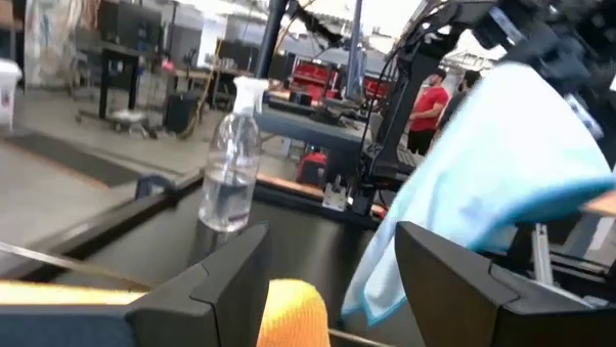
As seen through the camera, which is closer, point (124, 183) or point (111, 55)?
point (124, 183)

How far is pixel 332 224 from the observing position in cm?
70.7

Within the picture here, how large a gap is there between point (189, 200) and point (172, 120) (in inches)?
155.02

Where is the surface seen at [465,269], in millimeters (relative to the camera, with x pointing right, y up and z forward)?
(34, -21, 71)

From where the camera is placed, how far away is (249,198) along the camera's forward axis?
1.901 ft

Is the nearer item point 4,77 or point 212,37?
point 4,77

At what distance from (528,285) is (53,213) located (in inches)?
100.67

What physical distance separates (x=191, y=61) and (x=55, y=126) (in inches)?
77.36

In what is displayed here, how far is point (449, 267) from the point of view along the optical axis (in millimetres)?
73

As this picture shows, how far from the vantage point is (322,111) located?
52.27 inches

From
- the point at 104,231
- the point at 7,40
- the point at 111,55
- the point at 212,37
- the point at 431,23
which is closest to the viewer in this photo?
the point at 104,231

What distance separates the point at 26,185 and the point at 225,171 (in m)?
2.487

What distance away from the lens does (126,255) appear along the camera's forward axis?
0.433 m

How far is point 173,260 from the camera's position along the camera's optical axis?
1.472 feet

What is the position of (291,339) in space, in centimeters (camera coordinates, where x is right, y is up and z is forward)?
(-0.7, -6.3, 12.5)

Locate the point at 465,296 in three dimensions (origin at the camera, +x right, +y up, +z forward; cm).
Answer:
(3.2, -2.5, 6.7)

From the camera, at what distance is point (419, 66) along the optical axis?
2.101 ft

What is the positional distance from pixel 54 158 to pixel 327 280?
10.438 feet

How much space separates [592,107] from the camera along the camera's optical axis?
1.081 ft

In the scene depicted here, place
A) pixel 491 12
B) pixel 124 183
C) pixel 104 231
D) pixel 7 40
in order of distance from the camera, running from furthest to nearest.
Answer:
pixel 7 40 → pixel 124 183 → pixel 104 231 → pixel 491 12

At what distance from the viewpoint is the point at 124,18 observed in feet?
12.308

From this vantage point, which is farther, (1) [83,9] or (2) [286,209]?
(1) [83,9]

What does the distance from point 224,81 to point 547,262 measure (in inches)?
188.36
